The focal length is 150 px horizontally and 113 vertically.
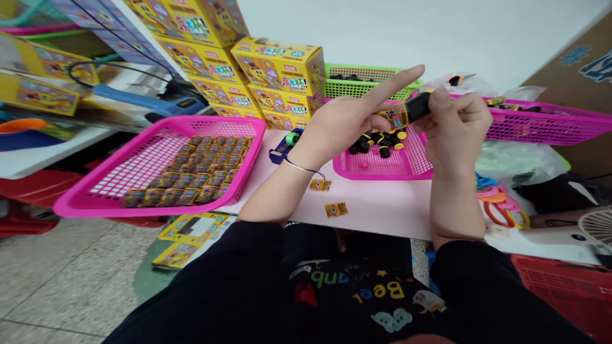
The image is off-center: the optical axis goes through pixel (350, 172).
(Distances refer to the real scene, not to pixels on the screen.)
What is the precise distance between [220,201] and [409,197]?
1.360 feet

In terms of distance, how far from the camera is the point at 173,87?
1.972 ft

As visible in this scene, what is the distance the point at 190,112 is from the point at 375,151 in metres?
0.622

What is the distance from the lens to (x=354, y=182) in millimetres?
418

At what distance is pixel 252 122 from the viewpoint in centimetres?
43.7

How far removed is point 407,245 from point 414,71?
0.577 metres

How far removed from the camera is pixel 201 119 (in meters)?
0.427

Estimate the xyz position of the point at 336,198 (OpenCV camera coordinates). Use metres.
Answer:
(-0.036, 0.088, 0.385)

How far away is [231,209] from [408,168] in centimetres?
48.0

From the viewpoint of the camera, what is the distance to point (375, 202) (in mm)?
385

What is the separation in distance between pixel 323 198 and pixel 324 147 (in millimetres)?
246

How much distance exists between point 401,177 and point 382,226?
154 millimetres

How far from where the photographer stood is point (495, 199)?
41.2 centimetres

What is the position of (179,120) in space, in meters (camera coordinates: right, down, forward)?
(-0.469, -0.187, 0.416)

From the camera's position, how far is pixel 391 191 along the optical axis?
0.412 meters

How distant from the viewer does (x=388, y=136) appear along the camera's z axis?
20.39 inches

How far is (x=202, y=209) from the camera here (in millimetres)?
269

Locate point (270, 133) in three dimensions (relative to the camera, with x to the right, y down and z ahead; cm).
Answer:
(-28.0, -17.9, 53.5)
